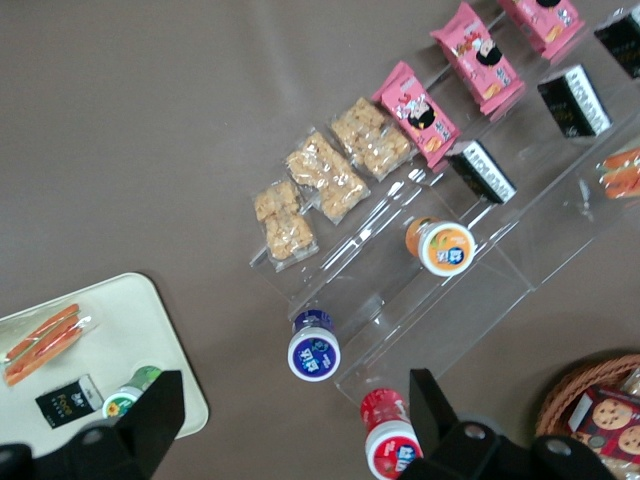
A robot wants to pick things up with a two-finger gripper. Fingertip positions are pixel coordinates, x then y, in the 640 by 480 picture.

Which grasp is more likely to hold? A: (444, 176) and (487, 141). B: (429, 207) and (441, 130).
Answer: A

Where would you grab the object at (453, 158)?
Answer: [[454, 195], [499, 150]]

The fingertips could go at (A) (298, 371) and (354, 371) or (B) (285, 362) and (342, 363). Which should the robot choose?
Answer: B

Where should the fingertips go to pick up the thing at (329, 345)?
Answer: [[281, 344], [348, 346]]

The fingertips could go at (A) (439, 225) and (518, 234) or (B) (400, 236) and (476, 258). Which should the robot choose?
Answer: B

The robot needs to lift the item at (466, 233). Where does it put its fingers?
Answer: [[421, 276], [457, 213]]

